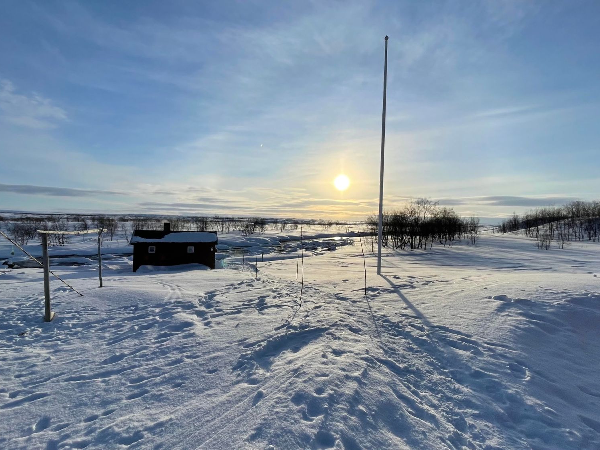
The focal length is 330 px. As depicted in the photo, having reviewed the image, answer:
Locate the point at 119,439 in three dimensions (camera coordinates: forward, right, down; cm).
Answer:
(348, -197, 234)

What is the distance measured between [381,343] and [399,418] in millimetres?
2241

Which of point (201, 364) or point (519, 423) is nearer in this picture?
point (519, 423)

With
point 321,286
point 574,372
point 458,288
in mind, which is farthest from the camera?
point 321,286

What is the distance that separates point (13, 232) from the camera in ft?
161

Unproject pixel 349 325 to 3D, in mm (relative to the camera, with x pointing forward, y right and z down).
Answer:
(7057, 1039, 2150)

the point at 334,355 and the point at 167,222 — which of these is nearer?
the point at 334,355

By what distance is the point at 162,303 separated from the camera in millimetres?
9540

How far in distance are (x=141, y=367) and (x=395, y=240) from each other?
31943 mm

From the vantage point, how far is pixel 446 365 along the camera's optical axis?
5.20 meters

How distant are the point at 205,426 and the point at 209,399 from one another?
0.62m

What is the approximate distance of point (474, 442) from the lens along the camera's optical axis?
11.5 feet

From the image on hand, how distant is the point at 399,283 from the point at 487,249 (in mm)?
19945

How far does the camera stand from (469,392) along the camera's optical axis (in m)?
4.43

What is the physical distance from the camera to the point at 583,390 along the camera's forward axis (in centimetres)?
474

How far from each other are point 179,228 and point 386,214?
48.1 metres

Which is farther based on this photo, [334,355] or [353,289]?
[353,289]

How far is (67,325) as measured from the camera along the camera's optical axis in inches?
299

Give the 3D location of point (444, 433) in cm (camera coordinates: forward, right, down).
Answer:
(362, 155, 226)

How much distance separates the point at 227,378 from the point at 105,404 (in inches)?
63.4

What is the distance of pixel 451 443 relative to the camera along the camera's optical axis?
3471 mm

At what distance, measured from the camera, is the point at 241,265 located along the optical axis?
24.5 m

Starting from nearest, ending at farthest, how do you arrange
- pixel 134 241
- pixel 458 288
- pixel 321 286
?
pixel 458 288
pixel 321 286
pixel 134 241
